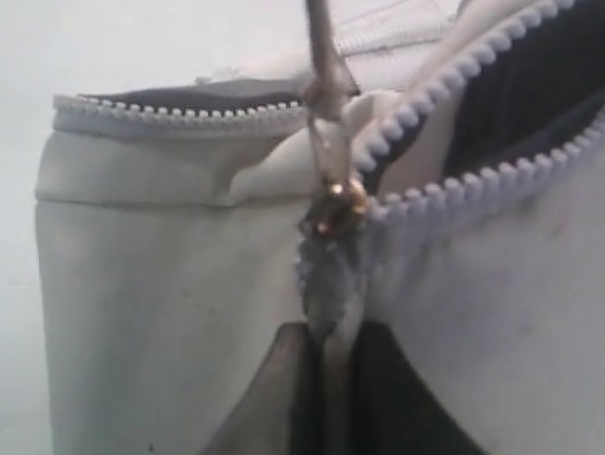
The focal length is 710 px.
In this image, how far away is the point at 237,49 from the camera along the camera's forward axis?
271 millimetres

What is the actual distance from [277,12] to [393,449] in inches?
8.89

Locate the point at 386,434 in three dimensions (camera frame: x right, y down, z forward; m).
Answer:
(0.010, 0.025, 0.088)

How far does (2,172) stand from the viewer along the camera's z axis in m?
0.240

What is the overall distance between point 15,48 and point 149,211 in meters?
0.101

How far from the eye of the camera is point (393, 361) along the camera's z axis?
0.106m

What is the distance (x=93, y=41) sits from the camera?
26.3cm

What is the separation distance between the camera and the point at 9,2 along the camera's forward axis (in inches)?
10.41

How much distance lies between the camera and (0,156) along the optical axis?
242mm

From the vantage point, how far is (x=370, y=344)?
11.4cm

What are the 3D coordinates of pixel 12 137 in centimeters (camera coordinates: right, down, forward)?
(-9.9, -3.1, 24.5)

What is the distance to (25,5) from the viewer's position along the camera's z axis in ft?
0.869

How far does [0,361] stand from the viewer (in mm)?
217

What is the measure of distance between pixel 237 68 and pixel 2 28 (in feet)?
0.280

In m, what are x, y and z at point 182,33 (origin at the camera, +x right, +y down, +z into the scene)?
(-0.045, -0.073, 0.269)

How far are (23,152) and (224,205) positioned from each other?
8.7 cm
